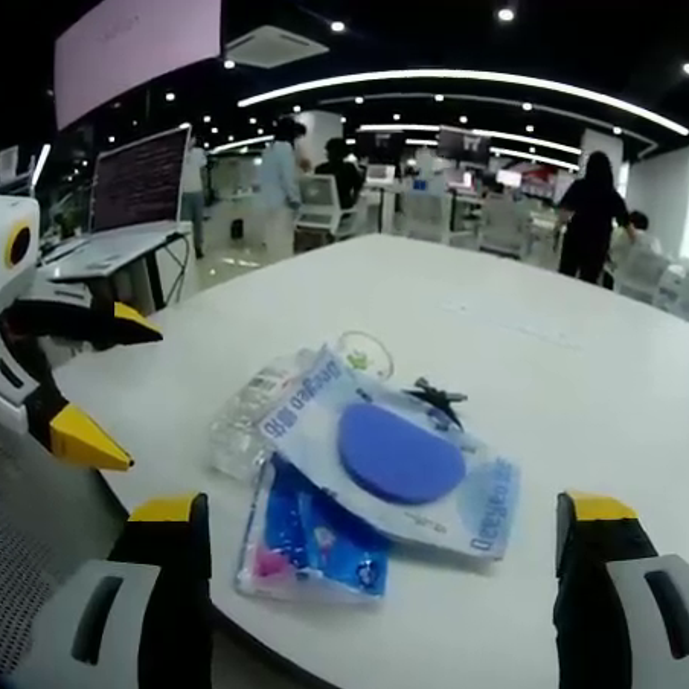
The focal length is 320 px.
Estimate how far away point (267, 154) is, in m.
2.520
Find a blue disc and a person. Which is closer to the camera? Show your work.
Blue disc: at (403, 455), depth ≈ 24.6 cm
Person: at (593, 211), depth ≈ 172.1 cm
Depths: 24.6 < 172.1
Answer: blue disc
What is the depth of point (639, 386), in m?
0.402
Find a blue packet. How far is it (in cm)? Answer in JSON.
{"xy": [310, 547], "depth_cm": 16.9}
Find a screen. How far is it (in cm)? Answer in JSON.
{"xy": [142, 180], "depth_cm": 51.7}
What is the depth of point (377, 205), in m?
3.228
